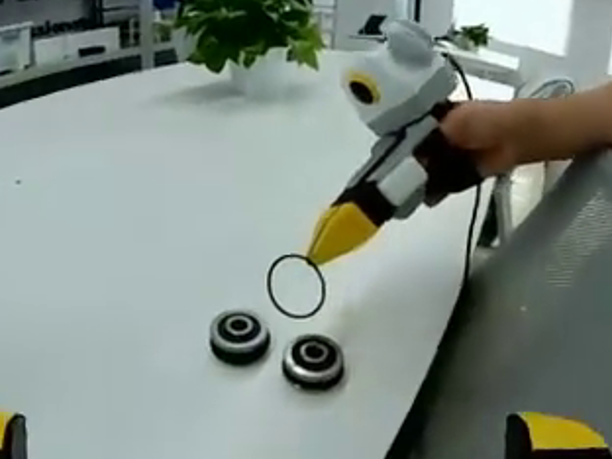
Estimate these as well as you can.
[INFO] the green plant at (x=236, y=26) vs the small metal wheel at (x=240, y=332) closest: The small metal wheel.
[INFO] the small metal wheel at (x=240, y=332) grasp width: 42 millimetres.
